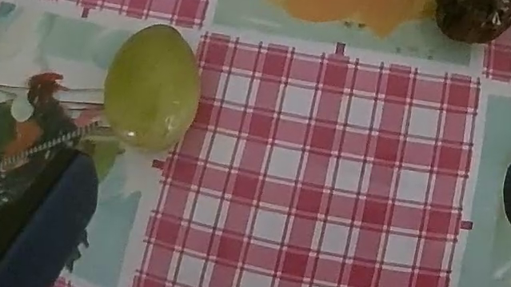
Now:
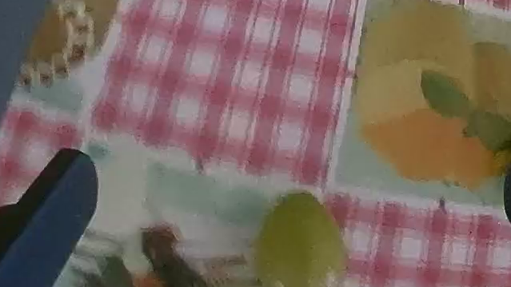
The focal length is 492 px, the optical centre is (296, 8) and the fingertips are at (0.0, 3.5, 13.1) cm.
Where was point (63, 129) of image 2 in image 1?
out of view
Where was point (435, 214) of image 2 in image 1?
[331, 61]
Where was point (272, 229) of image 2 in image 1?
[117, 64]
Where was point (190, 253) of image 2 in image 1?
[67, 99]
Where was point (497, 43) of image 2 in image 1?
out of view
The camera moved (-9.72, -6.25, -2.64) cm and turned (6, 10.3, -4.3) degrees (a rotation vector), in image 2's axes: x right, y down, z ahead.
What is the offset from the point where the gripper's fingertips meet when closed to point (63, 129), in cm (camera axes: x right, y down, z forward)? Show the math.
In image 1: out of view, so can't triangulate
Depth by eye ~ 22.9 cm
Right of the camera ~ -12.0 cm
Down from the camera ~ 6.3 cm
From the fingertips = (right, down, depth) - fingertips = (-12.0, 6.3, 22.9) - (0.0, 3.5, 13.1) = (-12.0, 2.8, 9.8) cm
Would closing now pinch that exact spot? no
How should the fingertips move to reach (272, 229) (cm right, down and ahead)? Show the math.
In image 1: (117, 64)
Lens distortion: significant, but it mostly cancels in the depth
With the camera's turn undone = (117, 64) rotated by (-6, -10.3, 4.3) degrees = (-2, 106)
Parallax in x = -2 - 272 = -274 px
Pixels from centre = -2 - 296 = -298 px
Depth = (focal length * move right - pixels from centre * move ahead) / parallax = (492 * (-9.72) - (-298) * (-2.64)) / (-274) = (-4782.24 - 786.72) / (-274) = -5568.96 / (-274) = 20.3 cm
Right of the camera ~ -1.1 cm
Down from the camera ~ 9.8 cm
From the fingertips = (right, down, depth) - fingertips = (-1.1, 9.8, 20.3) - (0.0, 3.5, 13.1) = (-1.1, 6.3, 7.2) cm
Would closing now pinch that exact spot? no
